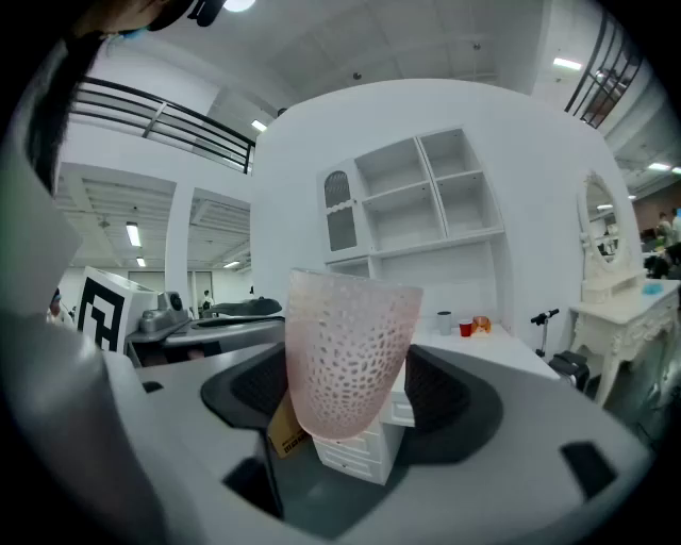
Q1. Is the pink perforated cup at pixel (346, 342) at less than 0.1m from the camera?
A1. Yes

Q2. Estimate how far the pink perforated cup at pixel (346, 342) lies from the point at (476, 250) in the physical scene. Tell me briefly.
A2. approx 1.09m

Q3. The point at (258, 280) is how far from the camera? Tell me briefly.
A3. Estimated at 1.77m.

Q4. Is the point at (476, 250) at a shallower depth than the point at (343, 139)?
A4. Yes

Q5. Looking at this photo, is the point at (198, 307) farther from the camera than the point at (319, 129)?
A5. Yes

